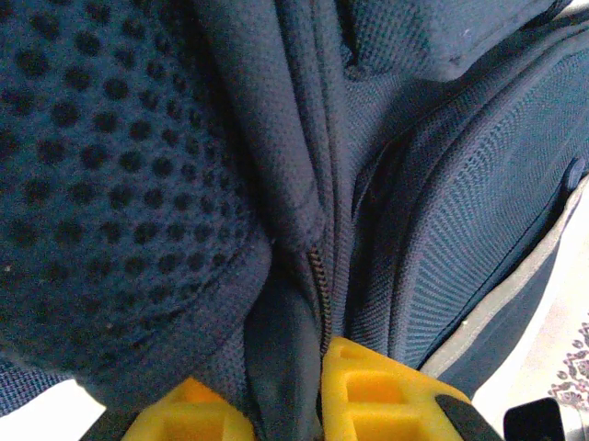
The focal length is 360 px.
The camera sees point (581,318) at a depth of 63 cm.
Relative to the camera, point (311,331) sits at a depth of 7 cm.
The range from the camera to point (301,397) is 6 cm.
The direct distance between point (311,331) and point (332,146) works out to 4 cm.
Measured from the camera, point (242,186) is 6 cm away.
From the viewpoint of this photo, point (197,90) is 6 cm away.
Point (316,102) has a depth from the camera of 6 cm.
